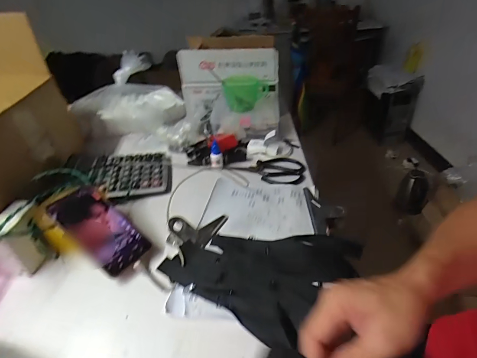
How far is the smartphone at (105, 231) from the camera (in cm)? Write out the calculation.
Opposite edges: (64, 194), (134, 264)
True span parallel to the image plane ≈ 15.9 cm
Apparent span = √((134 − 64)² + (264 − 194)²) = 99 px
Focal length ≈ 290 px
Distance from the camera = focal length × true span / apparent span = 290 × 15.9 / 99 = 46.6 cm
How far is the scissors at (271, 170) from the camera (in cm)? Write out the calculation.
Opposite edges: (227, 168), (306, 169)
True span parallel to the image plane ≈ 18.3 cm
Apparent span = √((306 − 227)² + (169 − 168)²) = 79 px
Distance from the camera = focal length × true span / apparent span = 290 × 18.3 / 79 = 67.2 cm
